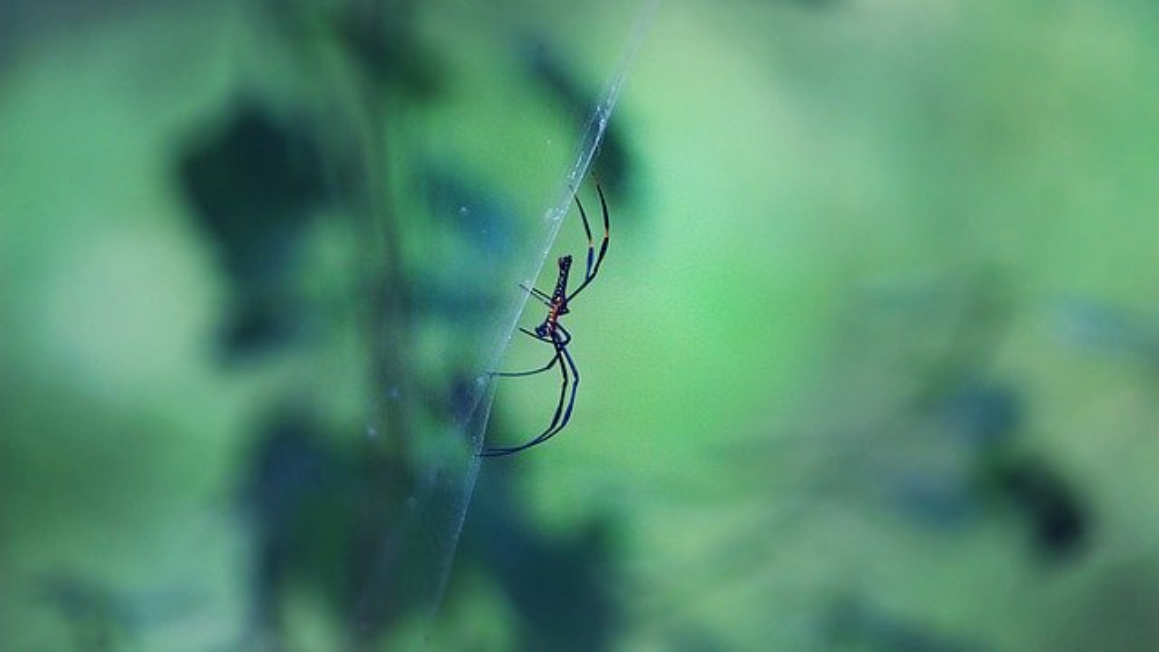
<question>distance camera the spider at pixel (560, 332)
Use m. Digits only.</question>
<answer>0.773</answer>
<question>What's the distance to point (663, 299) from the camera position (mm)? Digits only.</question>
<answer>781</answer>
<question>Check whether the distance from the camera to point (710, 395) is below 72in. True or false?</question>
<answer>true</answer>
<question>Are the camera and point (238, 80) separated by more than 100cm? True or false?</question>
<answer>false</answer>
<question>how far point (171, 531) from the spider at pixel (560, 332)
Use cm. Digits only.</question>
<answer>19.1</answer>
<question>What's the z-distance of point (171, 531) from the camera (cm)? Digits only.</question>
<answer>79.2</answer>
